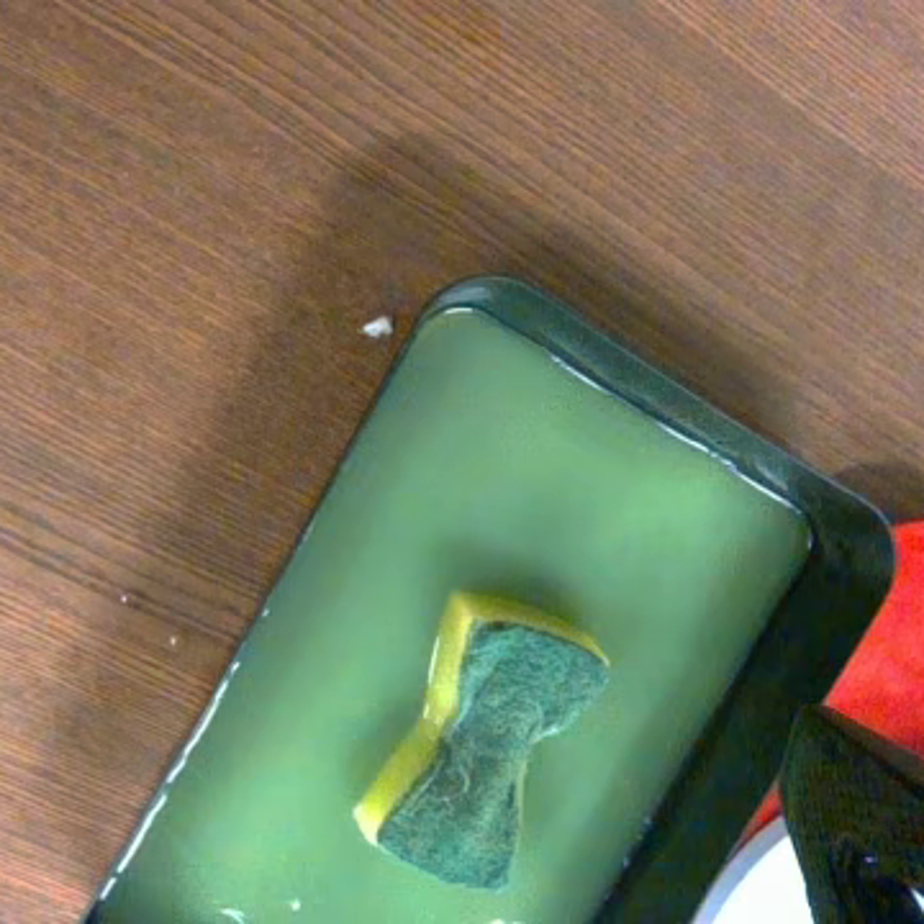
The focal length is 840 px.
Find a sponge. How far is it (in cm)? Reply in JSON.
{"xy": [517, 671], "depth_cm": 27.9}
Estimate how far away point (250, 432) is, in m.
0.283
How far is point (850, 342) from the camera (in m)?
0.314
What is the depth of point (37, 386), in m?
0.270
